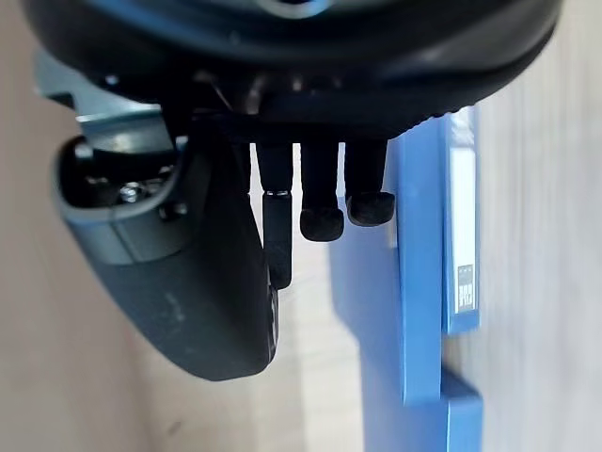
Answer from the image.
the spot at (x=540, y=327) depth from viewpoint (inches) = 7
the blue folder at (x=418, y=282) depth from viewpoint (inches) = 9
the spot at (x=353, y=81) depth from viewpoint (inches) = 2
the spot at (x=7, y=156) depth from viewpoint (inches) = 10
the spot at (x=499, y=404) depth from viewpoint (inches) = 8
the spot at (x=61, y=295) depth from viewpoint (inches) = 12
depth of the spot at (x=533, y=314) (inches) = 7
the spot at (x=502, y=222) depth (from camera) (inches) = 8
